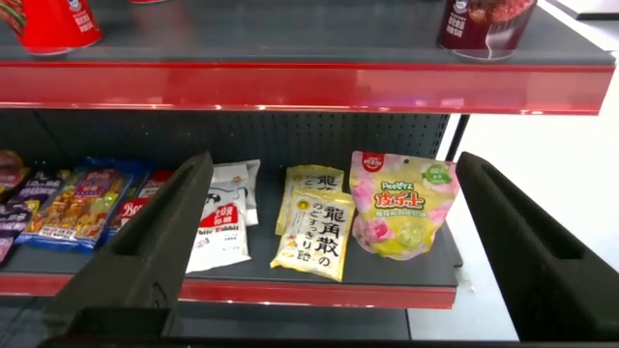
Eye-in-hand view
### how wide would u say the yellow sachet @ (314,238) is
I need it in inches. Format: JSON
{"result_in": 4.7}

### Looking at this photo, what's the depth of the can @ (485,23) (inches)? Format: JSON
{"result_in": 9.7}

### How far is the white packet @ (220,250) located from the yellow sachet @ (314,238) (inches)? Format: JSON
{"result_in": 7.1}

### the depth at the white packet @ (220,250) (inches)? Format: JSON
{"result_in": 23.6}

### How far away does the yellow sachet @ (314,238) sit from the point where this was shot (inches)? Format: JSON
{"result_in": 24.0}

